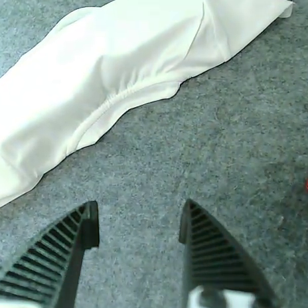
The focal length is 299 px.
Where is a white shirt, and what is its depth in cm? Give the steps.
Position in the image: (103, 72)
Edges: (65, 16), (127, 111)
Apparent size = √((127 - 65)² + (111 - 16)²) = 113 px
Actual size ≈ 11.8 cm
Depth = focal length · actual size / apparent size = 299 · 11.8 / 113 = 31.2 cm
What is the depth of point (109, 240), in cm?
28.8
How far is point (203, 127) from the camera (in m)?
0.301
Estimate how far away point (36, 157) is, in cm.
30.5
